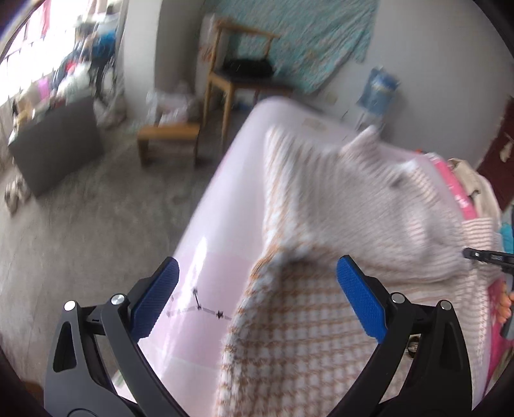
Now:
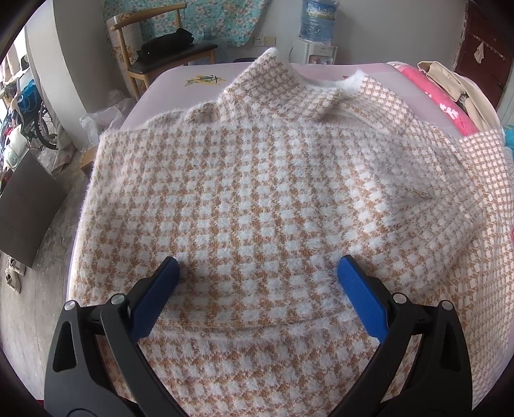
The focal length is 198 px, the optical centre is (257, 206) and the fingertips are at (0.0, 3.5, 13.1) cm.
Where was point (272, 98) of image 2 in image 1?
[369, 164]
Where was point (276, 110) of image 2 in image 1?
[372, 172]
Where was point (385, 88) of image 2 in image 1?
[427, 176]
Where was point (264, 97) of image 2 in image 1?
[366, 161]
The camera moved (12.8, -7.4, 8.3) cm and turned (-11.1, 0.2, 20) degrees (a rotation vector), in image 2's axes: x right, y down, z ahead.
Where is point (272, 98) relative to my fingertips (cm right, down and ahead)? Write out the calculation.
Match in image 1: (369, 164)
Lens distortion: too large to triangulate
Depth ≈ 17.5 cm
Right of the camera ≈ 1.5 cm
Down from the camera ≈ -10.6 cm
Offset = (right, down, depth) - fingertips = (1.5, -10.6, 17.5) - (0.0, 3.5, 13.1) = (1.5, -14.1, 4.4) cm
Between the fingers? no
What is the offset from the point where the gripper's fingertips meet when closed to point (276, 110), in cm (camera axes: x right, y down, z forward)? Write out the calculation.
Match in image 1: (372, 172)
Lens distortion: too large to triangulate
Depth ≈ 16.9 cm
Right of the camera ≈ 1.8 cm
Down from the camera ≈ -8.9 cm
Offset = (right, down, depth) - fingertips = (1.8, -8.9, 16.9) - (0.0, 3.5, 13.1) = (1.8, -12.4, 3.8) cm
Between the fingers? no
